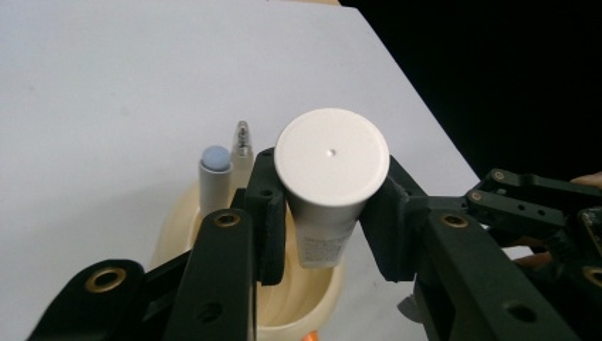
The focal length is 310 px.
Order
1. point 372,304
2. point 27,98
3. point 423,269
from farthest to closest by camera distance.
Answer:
point 372,304
point 27,98
point 423,269

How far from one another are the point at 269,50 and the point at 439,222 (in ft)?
1.147

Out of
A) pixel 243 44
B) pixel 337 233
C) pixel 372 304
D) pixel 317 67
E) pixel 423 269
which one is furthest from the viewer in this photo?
pixel 317 67

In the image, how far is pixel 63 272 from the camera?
191 millimetres

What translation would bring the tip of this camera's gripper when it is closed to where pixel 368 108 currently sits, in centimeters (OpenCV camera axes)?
(8.3, -9.0, 30.6)

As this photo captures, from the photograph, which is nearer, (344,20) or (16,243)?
(16,243)

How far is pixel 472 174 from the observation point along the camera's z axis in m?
0.471

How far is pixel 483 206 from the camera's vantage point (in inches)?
6.63

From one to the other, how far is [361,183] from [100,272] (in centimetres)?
6.3

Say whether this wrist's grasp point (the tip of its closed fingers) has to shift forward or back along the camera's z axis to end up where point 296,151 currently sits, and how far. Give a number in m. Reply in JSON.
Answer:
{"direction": "back", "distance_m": 0.024}

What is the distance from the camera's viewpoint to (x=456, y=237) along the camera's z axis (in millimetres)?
67

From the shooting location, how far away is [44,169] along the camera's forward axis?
21.0 cm

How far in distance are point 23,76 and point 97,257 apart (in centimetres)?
15.3

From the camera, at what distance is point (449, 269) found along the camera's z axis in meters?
0.061

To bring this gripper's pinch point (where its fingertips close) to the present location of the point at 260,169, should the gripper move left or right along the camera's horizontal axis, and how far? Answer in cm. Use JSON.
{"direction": "left", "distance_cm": 2.3}

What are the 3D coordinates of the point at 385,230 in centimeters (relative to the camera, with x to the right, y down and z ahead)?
(2.3, 1.7, 8.4)

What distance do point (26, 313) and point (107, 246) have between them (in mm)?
51

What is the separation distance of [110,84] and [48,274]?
156mm

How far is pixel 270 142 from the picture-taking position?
1.030 feet

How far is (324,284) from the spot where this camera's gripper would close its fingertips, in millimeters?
78

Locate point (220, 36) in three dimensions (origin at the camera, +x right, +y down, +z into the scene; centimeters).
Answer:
(-8.9, -15.2, 34.8)

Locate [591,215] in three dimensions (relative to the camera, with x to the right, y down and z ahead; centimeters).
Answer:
(15.7, 2.4, 16.4)

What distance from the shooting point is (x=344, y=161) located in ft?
0.286

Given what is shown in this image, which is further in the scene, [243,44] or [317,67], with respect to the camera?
[317,67]

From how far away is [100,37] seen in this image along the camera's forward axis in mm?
276

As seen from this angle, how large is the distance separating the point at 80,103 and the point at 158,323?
245 millimetres
